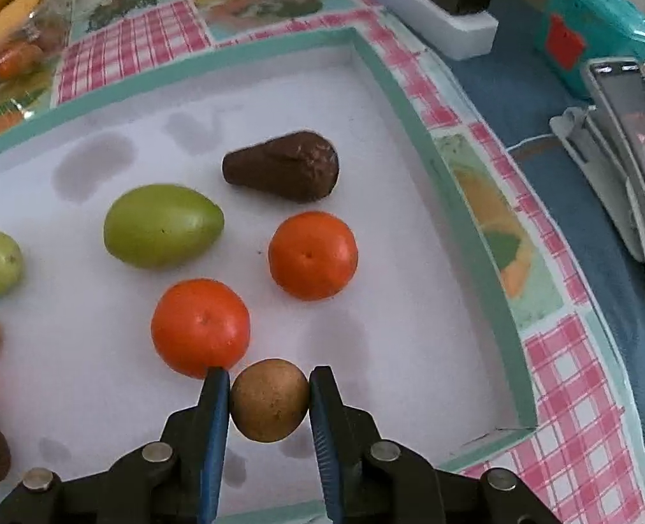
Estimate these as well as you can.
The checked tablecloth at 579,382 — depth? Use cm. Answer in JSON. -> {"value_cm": 15.8}
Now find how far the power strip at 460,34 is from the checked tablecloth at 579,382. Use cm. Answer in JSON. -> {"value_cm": 22.9}
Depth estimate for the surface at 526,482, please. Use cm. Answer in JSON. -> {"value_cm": 14.0}
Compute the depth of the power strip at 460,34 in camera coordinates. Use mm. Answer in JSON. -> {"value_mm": 230}
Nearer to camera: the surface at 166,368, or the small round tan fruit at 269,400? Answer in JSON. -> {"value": "small round tan fruit at 269,400"}
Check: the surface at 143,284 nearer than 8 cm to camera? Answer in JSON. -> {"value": false}
